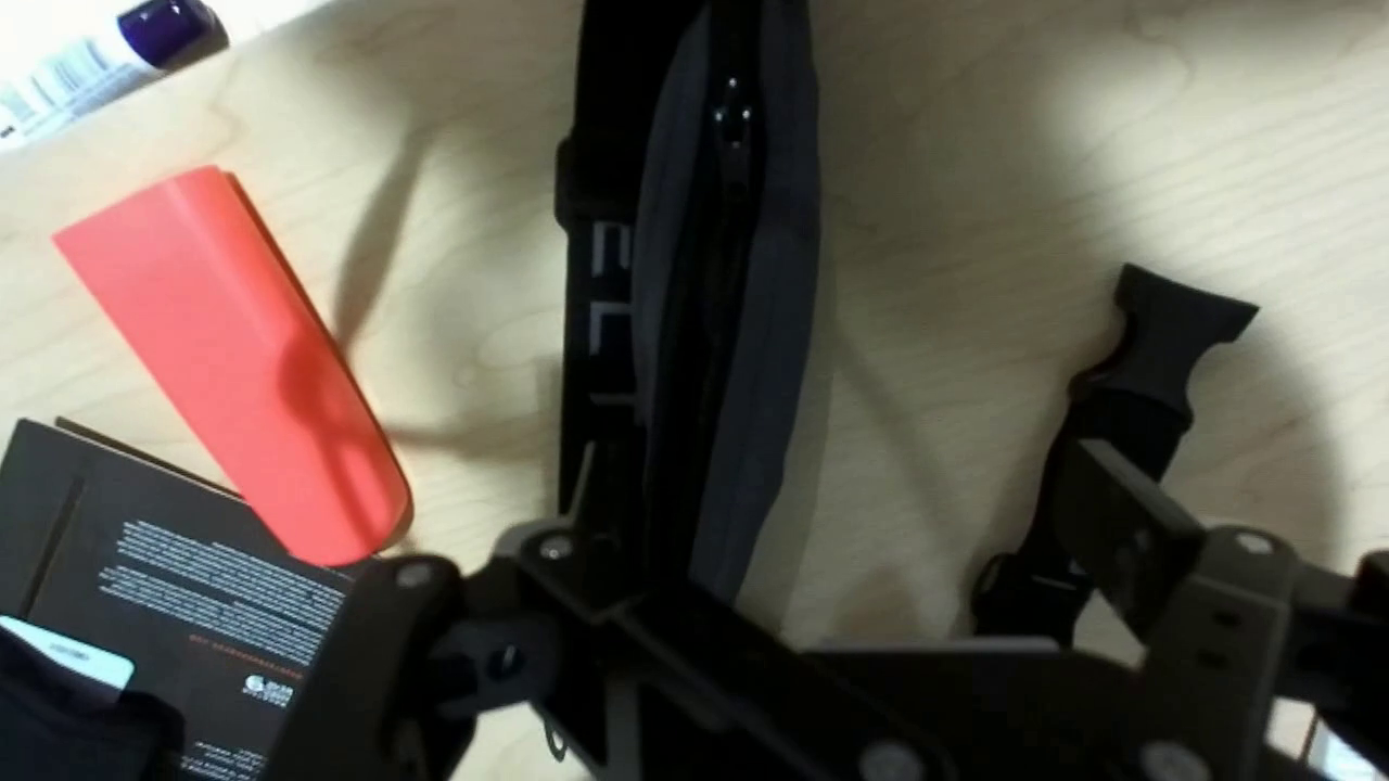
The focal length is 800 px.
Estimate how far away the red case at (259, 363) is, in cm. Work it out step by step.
True size ~ 4.2 cm
Edge pixels: (182, 418), (320, 321)
Size in the image = sqrt((320 - 182)**2 + (418 - 321)**2) = 169 px
Depth = focal length * true size / size in the image = 800 * 4.2 / 169 = 19.9 cm
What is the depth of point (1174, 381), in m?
0.211
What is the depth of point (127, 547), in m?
0.229
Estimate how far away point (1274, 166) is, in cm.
20.7
